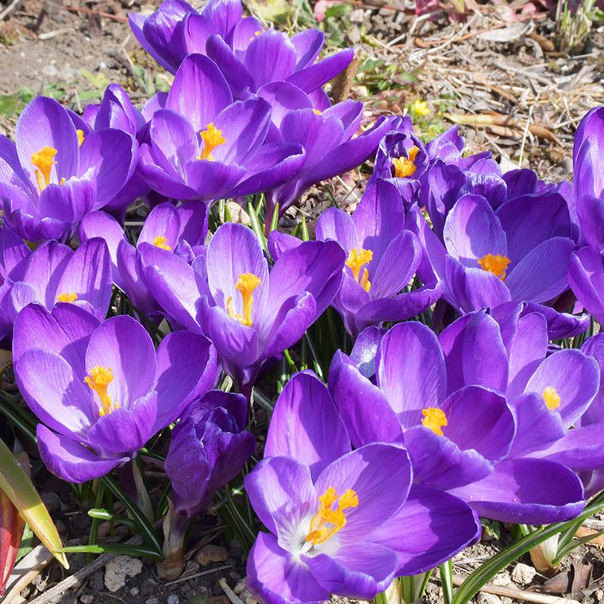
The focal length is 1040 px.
Edge to edge, how wide is the gray stone seen at x=121, y=571 in cm? Answer in JSON.
Answer: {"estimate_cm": 1.0}
Could you tell me the width of the purple petal seen at x=306, y=425 in cm? Answer in JSON.
Answer: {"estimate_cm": 2.2}
How far should the jaws open to grab the veined purple petal seen at x=526, y=492 in cm? Answer in JSON.
Answer: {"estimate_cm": 1.8}
What is the longest measurement of the gray stone seen at x=121, y=571 in cm? Answer in JSON.
Answer: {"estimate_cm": 1.5}
I'm trying to figure out if the gray stone seen at x=121, y=571 or the flower center seen at x=330, y=515 is closer to the camera. Which? Answer in JSON.
Answer: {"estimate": "flower center"}
